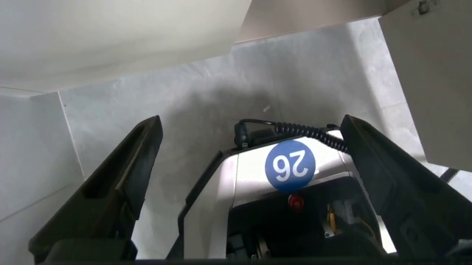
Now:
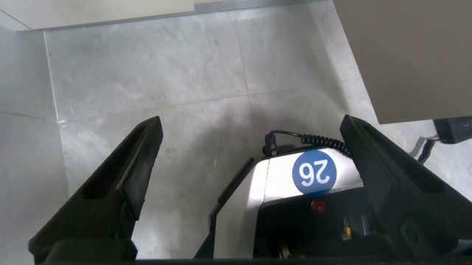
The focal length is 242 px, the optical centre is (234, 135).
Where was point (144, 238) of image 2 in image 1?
out of view
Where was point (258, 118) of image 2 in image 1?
hidden
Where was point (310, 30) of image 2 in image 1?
[346, 55]
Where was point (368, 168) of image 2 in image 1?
on the gripper
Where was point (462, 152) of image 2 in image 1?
out of view
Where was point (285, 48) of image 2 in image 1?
[320, 79]
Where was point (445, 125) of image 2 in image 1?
out of view
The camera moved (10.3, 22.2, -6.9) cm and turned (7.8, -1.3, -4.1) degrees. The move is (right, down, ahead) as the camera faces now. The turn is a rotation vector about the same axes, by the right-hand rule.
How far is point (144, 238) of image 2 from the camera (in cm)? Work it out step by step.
Match in image 1: out of view, so can't triangulate
Estimated depth ≈ 70.1 cm
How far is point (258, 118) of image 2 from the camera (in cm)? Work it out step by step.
Match in image 1: hidden, so can't triangulate
Estimated depth ≈ 73.1 cm
